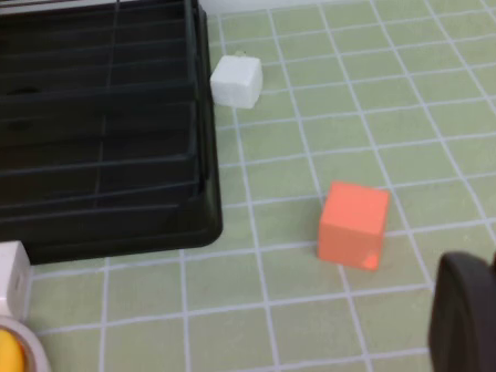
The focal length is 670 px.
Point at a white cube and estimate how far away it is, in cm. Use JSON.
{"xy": [235, 81], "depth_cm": 53.8}
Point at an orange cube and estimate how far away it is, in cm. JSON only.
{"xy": [353, 224], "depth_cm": 40.8}
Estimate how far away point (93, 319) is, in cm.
40.8
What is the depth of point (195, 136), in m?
0.41
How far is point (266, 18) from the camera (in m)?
0.64
